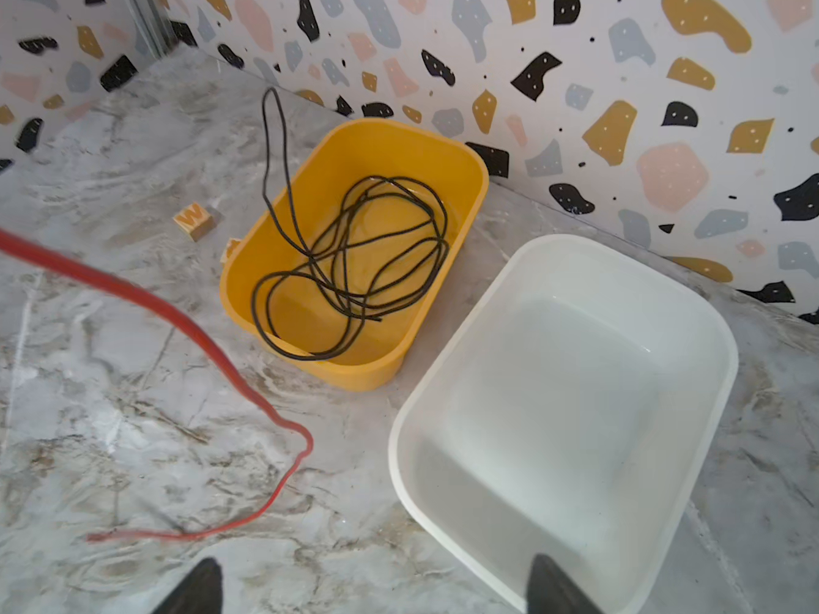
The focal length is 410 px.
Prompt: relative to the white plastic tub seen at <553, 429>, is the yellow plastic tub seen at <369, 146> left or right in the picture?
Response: Left

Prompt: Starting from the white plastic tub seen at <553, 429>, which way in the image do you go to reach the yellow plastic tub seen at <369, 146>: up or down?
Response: Up

